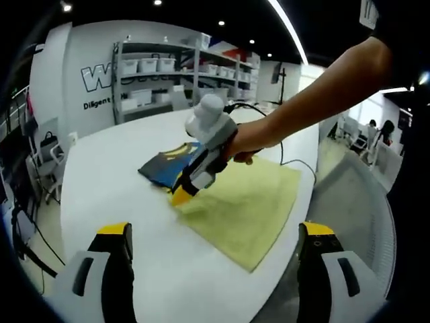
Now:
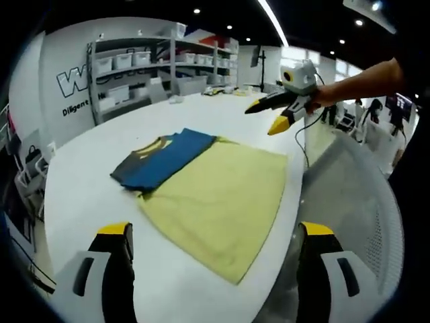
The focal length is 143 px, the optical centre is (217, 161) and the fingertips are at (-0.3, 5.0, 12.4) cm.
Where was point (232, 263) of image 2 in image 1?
[246, 254]
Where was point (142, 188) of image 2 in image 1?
[170, 186]
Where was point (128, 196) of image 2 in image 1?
[157, 191]
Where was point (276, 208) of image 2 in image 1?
[286, 216]
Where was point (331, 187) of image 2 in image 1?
[336, 201]
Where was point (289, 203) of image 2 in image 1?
[298, 213]
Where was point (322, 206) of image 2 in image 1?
[327, 218]
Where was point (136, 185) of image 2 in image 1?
[164, 182]
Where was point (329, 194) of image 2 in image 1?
[333, 207]
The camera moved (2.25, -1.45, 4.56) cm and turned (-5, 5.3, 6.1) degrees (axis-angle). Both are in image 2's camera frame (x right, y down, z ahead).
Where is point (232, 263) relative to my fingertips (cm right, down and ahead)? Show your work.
In image 1: (246, 254)
Lens distortion: too large to triangulate
Depth by eye ≈ 16.9 cm
Right of the camera ≈ 2.2 cm
Down from the camera ≈ 14.9 cm
Offset = (right, down, depth) - fingertips = (2.2, 14.9, 16.9) - (-0.3, 5.0, 12.4) = (2.5, 9.9, 4.5) cm
Is that point where the fingertips would close? no
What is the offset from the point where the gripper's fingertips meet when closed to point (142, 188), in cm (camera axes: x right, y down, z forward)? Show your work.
In image 1: (170, 186)
Lens distortion: too large to triangulate
Depth by eye ≈ 27.1 cm
Right of the camera ≈ -16.1 cm
Down from the camera ≈ 5.9 cm
Offset = (right, down, depth) - fingertips = (-16.1, 5.9, 27.1) - (-0.3, 5.0, 12.4) = (-15.8, 0.9, 14.7) cm
Is that point where the fingertips would close? no
